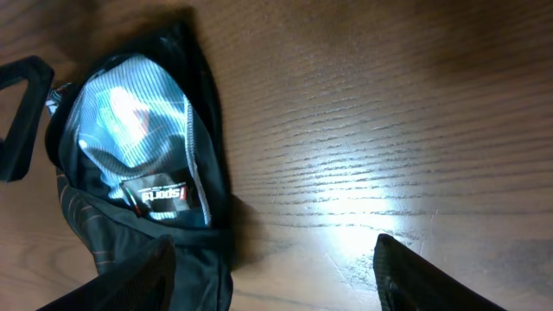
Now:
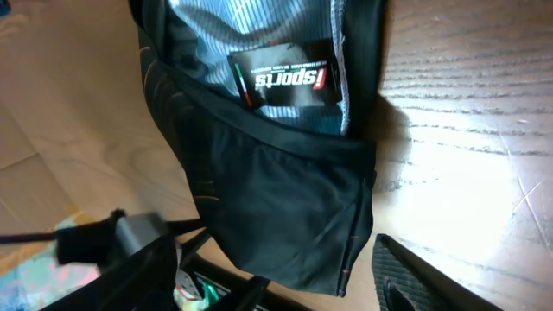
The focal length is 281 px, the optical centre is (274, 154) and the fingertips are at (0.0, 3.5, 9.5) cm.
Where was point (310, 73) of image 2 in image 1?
[175, 191]
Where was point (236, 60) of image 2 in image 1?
[126, 185]
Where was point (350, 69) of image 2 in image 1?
[205, 184]
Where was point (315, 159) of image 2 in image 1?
[189, 246]
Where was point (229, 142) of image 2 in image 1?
[129, 239]
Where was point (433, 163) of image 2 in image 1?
[280, 237]
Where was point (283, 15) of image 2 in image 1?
[158, 154]
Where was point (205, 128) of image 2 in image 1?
[110, 230]
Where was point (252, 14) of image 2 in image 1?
[136, 154]
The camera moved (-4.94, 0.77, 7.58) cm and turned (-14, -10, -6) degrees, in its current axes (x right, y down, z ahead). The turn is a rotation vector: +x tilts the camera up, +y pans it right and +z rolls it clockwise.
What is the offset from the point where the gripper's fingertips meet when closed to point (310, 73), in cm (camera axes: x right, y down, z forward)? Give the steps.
In image 1: (175, 191)
Lens distortion: small
With the camera's turn undone = (175, 191) rotated by (14, 10, 6) degrees = (228, 114)
Shift in x = 228 - 310 = -82 px
Pixels from centre = 228 - 274 = -46 px
Depth = (focal length * move right - pixels from centre * move ahead) / shift = (281 * (-4.94) - (-46) * 7.58) / (-82) = (-1388.14 - (-348.68)) / (-82) = -1039.46 / (-82) = 12.7 cm
Right of the camera = (x - centre x) * depth / focal length = (310 - 274) * 12.7 / 281 = 1.6 cm
Down from the camera = (y - centre y) * depth / focal length = (73 - 154) * 12.7 / 281 = -3.7 cm
From the fingertips = (right, down, depth) - fingertips = (1.6, -3.7, 12.7) - (0.0, 3.5, 9.5) = (1.6, -7.2, 3.2) cm
Would the fingertips close on that exact spot? no
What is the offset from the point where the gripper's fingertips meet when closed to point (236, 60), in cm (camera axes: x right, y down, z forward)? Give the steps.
In image 1: (126, 185)
Lens distortion: small
With the camera's turn undone = (126, 185) rotated by (14, 10, 6) degrees = (184, 104)
Shift in x = 184 - 236 = -52 px
Pixels from centre = 184 - 274 = -90 px
Depth = (focal length * move right - pixels from centre * move ahead) / shift = (281 * (-4.94) - (-90) * 7.58) / (-52) = (-1388.14 - (-682.2)) / (-52) = -705.94 / (-52) = 13.6 cm
Right of the camera = (x - centre x) * depth / focal length = (236 - 274) * 13.6 / 281 = -1.8 cm
Down from the camera = (y - centre y) * depth / focal length = (60 - 154) * 13.6 / 281 = -4.5 cm
From the fingertips = (right, down, depth) - fingertips = (-1.8, -4.5, 13.6) - (0.0, 3.5, 9.5) = (-1.8, -8.0, 4.1) cm
Would the fingertips close on that exact spot? no
